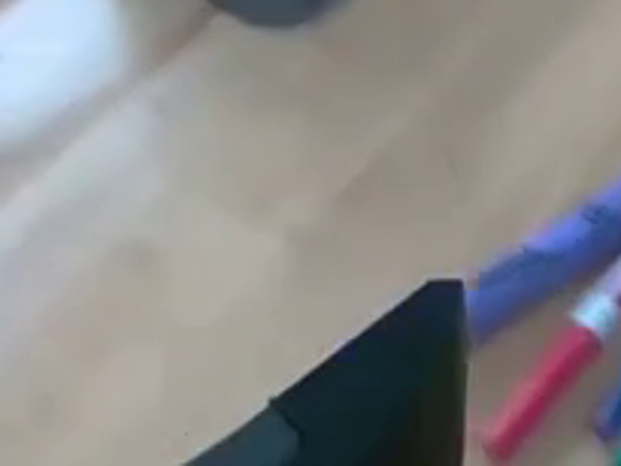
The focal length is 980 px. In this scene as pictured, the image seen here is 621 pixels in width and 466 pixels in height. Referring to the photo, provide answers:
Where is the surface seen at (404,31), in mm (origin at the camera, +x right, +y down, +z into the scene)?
(36, -76, 370)

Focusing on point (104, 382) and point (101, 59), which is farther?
point (101, 59)

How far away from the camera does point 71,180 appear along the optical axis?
0.35 metres

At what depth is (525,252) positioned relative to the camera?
0.30m

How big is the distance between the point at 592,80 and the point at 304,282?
12.8 centimetres

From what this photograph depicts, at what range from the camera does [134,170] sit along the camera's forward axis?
0.35 m

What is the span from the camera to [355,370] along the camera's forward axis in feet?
0.27

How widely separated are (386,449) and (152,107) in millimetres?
310

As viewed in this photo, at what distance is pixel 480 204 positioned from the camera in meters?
0.33

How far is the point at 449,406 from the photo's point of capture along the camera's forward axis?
88 millimetres

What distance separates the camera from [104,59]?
15.00 inches

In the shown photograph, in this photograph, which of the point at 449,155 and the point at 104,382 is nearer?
the point at 104,382

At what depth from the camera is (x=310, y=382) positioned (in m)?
0.08

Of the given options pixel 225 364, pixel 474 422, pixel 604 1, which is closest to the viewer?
pixel 474 422

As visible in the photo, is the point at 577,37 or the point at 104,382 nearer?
the point at 104,382

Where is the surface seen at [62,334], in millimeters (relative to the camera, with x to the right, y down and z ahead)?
(-72, 30, 324)

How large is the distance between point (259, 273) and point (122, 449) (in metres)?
0.06

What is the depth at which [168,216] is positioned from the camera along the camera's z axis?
0.34 meters

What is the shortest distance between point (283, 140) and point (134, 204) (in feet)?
0.17

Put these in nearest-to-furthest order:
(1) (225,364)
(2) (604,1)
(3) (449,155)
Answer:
(1) (225,364)
(3) (449,155)
(2) (604,1)

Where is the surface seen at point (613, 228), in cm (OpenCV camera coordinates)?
(9.5, -0.1, 30.0)

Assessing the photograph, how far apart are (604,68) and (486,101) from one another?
0.05 m

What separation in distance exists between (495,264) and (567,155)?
57 millimetres
